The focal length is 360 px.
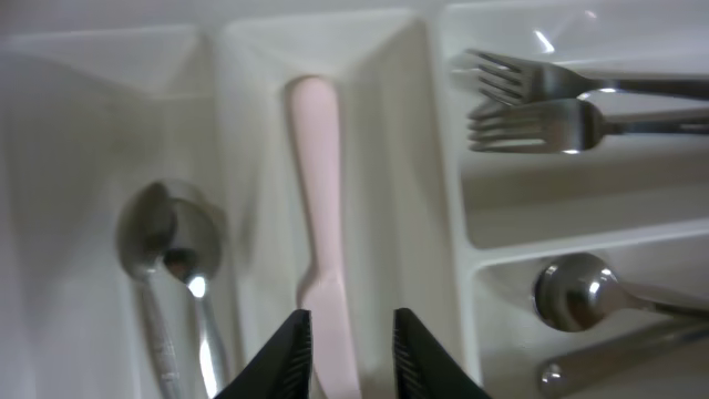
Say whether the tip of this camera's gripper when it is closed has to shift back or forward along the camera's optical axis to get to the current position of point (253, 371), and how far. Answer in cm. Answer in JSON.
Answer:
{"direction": "back", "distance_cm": 3.3}

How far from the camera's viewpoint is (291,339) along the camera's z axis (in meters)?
0.074

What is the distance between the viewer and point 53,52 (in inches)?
5.43

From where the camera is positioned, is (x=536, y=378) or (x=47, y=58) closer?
(x=47, y=58)

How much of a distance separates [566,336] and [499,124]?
0.382ft

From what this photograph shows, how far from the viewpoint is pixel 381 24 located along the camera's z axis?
0.479 ft

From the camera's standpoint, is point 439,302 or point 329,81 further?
point 329,81

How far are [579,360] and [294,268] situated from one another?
0.157 metres

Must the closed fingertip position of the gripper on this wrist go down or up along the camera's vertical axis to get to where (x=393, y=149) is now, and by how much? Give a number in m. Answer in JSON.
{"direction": "up", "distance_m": 0.059}

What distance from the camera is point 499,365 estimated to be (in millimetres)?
184

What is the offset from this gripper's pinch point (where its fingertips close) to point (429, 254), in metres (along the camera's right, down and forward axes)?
(0.032, -0.011, 0.059)

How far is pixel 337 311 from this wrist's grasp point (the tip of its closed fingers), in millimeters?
89

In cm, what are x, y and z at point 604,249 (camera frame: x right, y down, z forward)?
(13.0, 2.6, 18.6)

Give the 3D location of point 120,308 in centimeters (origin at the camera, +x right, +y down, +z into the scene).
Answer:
(-11.2, 5.2, 17.0)

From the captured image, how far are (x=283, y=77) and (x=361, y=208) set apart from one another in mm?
74

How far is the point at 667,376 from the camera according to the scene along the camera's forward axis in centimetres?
18.7

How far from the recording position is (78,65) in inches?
5.79

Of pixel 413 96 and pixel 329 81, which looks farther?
pixel 329 81

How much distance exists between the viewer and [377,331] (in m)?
0.183

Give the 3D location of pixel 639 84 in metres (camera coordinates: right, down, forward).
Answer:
(0.150, -0.061, 0.188)

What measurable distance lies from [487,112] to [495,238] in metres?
0.069

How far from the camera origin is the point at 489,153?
0.185 m

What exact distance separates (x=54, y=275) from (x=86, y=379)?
4.7 cm

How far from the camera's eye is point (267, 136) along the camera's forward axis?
0.175 meters

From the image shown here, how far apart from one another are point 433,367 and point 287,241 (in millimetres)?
125
